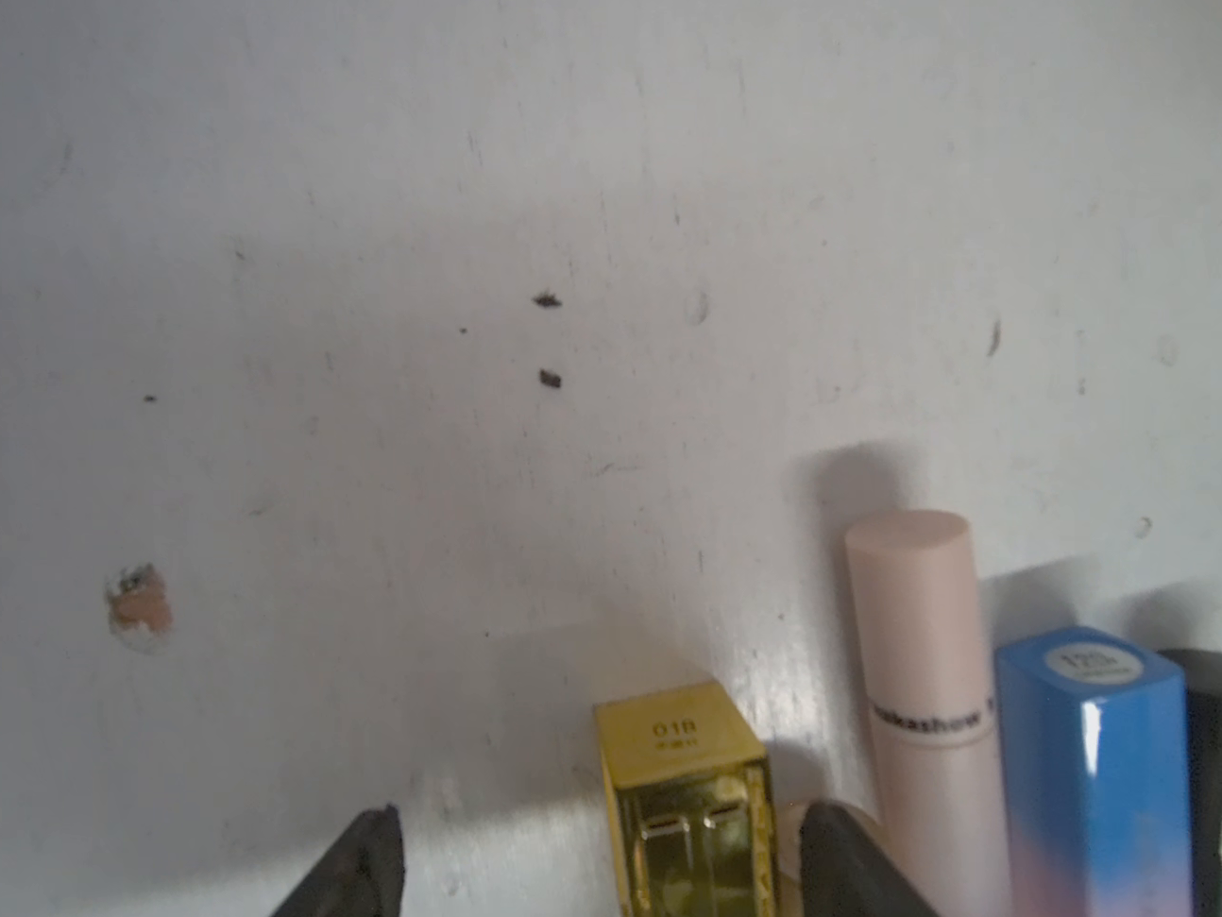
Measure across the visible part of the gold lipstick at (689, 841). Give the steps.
Actual span ≈ 2.4 cm
Edges: (614, 849), (774, 832)
Span in the image = √((774 − 614)² + (849 − 832)²) = 161 px
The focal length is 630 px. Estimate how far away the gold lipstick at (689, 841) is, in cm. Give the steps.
Distance from the camera = focal length × actual span ÷ span in the image = 630 × 2.4 ÷ 161 = 9.4 cm
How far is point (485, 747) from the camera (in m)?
0.108
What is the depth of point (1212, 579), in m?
0.121
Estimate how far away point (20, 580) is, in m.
0.096
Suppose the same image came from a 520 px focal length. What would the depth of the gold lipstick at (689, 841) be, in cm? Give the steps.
Distance from the camera = focal length × actual span ÷ span in the image = 520 × 2.4 ÷ 161 = 7.8 cm
